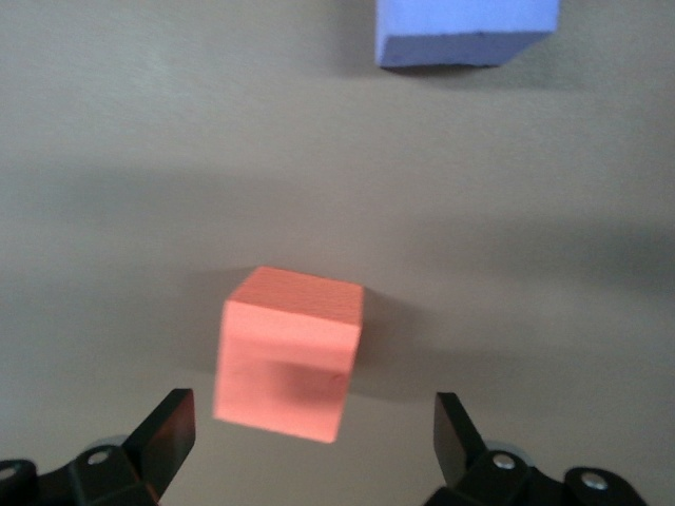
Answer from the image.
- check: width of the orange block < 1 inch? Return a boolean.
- false
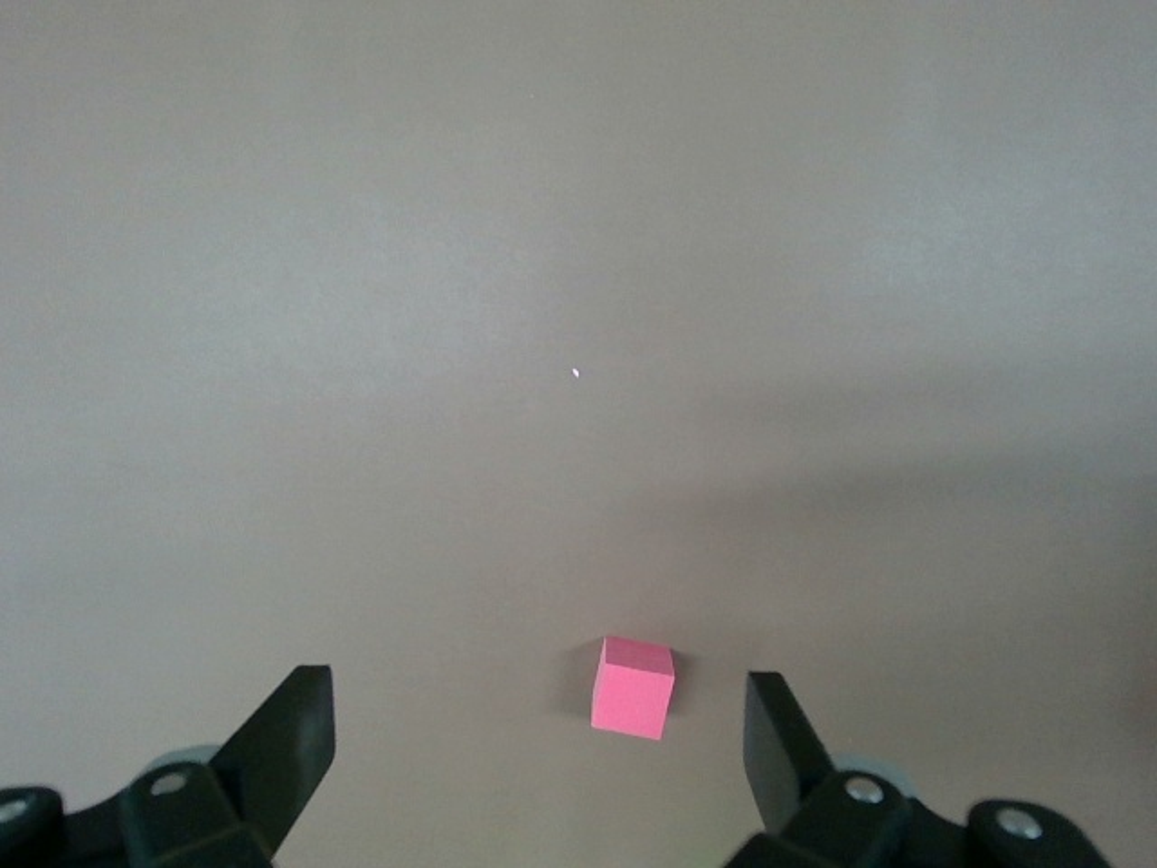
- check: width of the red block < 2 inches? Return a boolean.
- false
